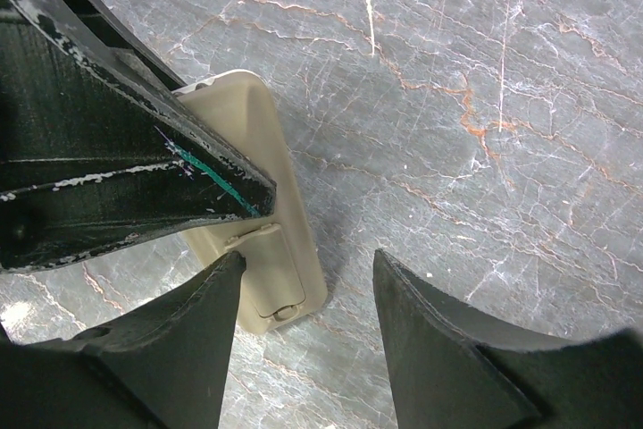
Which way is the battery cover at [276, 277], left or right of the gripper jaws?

left

